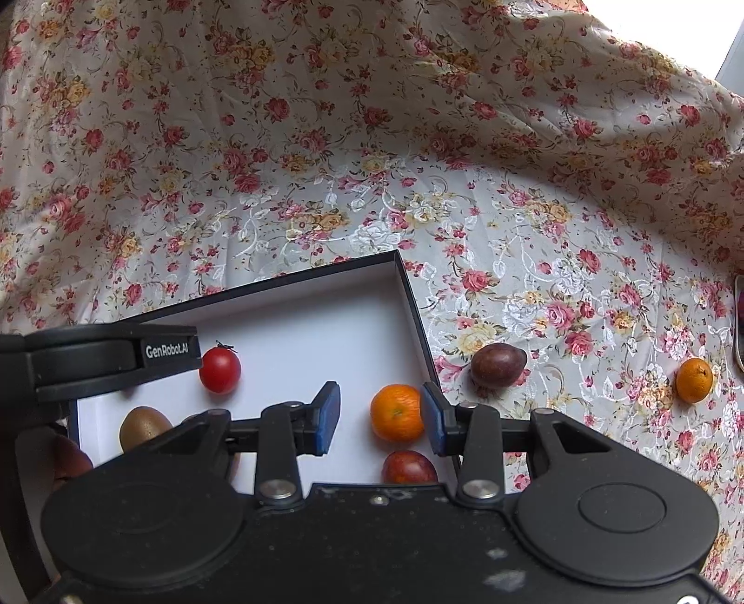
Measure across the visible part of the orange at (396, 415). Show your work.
Actual size ≈ 3.9 cm
Edge pixels: (392, 384), (400, 442)
Size in pixels = sqrt((400 - 392)^2 + (442 - 384)^2) = 59 px
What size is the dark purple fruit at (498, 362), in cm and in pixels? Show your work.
Actual size ≈ 3.4 cm
Edge pixels: (488, 388), (506, 344)
Size in pixels = sqrt((506 - 488)^2 + (388 - 344)^2) = 48 px
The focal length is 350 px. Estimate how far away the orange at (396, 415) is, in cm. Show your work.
Depth = focal length * actual size / size in pixels = 350 * 3.9 / 59 = 23.1 cm
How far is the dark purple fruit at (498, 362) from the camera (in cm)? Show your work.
Depth = focal length * actual size / size in pixels = 350 * 3.4 / 48 = 24.8 cm
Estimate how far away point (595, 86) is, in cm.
25.3
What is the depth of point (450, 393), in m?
0.250
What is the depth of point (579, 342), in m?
0.262
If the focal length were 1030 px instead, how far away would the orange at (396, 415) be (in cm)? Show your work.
Depth = focal length * actual size / size in pixels = 1030 * 3.9 / 59 = 68.1 cm
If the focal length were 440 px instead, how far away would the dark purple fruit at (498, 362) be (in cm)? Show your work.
Depth = focal length * actual size / size in pixels = 440 * 3.4 / 48 = 31.2 cm
